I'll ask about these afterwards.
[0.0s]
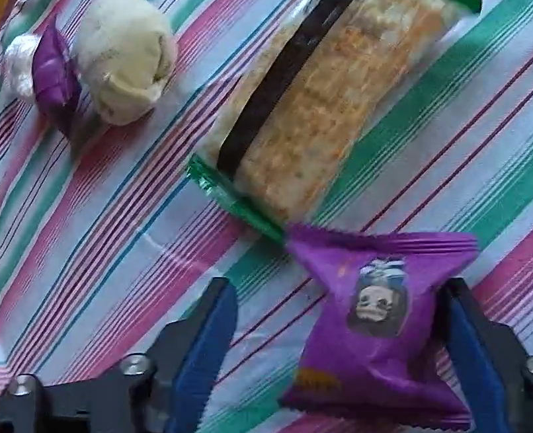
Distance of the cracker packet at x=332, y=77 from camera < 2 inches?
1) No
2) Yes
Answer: 1
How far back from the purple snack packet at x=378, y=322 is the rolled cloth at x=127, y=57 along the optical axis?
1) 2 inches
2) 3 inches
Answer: 2
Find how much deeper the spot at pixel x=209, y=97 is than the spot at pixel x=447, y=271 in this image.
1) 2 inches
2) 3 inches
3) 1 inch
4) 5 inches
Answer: 2
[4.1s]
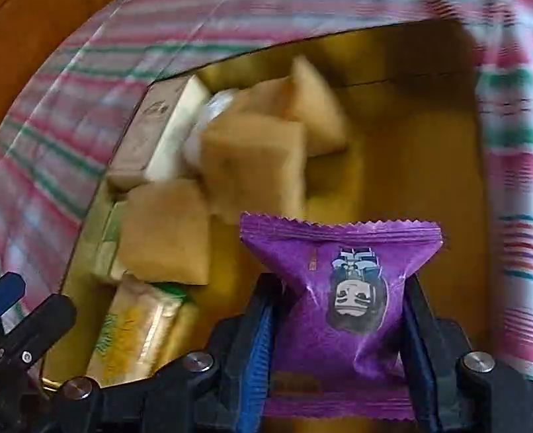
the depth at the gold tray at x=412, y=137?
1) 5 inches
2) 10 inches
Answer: 2
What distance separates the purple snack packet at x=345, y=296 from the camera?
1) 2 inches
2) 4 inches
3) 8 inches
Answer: 2
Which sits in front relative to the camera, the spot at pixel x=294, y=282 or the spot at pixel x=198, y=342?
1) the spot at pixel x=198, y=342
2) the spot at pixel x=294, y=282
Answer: 2
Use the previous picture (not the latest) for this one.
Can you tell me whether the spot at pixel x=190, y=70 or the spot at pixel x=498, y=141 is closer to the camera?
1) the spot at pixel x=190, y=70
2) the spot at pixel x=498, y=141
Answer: 2
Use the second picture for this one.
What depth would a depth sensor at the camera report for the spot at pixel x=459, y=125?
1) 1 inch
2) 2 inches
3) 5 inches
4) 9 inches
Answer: 4
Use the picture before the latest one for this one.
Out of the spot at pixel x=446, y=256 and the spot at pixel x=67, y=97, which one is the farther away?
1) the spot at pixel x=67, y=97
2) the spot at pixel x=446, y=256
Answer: 1
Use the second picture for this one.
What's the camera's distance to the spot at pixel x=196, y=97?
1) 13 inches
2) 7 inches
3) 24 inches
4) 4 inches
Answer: 1
